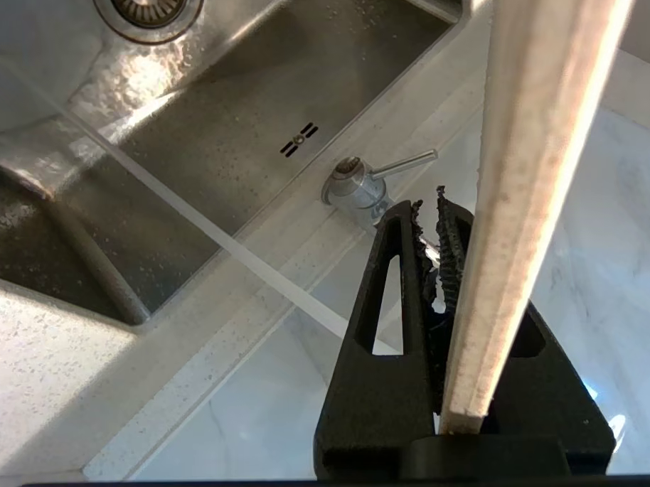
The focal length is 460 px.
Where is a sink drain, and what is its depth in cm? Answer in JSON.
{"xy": [147, 4], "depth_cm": 46.1}
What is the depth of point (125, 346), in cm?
42.9
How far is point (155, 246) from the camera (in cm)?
48.8
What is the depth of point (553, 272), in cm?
53.4
